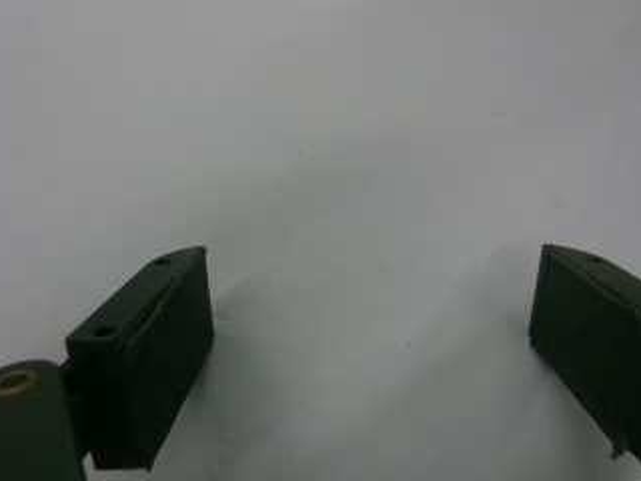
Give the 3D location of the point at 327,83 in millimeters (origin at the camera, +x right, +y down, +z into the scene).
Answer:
(3, -54, 149)

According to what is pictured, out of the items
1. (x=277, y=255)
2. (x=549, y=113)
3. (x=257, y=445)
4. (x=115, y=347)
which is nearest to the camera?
(x=115, y=347)

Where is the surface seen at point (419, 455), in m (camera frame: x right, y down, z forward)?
(0.022, 0.047, 0.093)

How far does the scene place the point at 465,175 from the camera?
128 millimetres

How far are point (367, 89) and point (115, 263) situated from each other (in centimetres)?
9.5

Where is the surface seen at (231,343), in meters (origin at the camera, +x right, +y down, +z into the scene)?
(-0.021, 0.025, 0.106)

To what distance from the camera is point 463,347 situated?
0.10 metres

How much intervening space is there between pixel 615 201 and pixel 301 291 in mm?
95

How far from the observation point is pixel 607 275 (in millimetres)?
73

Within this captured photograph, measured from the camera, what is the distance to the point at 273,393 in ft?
0.33

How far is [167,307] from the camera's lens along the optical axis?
0.244 feet

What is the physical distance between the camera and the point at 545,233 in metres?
0.12

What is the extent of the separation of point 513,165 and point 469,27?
6.6cm

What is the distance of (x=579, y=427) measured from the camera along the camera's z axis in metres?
0.09

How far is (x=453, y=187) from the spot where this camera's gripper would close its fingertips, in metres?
0.04

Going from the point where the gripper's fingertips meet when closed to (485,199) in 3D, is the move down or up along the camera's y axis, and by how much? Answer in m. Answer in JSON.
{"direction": "up", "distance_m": 0.019}

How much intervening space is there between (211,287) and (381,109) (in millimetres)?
79

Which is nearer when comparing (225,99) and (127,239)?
(127,239)

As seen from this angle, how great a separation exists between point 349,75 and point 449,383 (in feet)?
0.35

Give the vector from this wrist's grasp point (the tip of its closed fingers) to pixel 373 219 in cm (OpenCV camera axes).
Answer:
(0.1, -1.3, 0.9)

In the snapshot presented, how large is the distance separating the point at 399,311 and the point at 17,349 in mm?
94

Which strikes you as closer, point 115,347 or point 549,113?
point 115,347

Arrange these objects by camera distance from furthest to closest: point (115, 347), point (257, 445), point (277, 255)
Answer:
point (277, 255), point (257, 445), point (115, 347)

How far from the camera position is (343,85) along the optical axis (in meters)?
0.15

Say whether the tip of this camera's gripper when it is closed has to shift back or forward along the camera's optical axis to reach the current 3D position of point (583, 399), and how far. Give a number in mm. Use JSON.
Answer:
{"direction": "back", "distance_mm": 38}

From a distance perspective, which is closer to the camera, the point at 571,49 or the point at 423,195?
the point at 423,195

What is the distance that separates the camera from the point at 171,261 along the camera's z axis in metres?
0.09
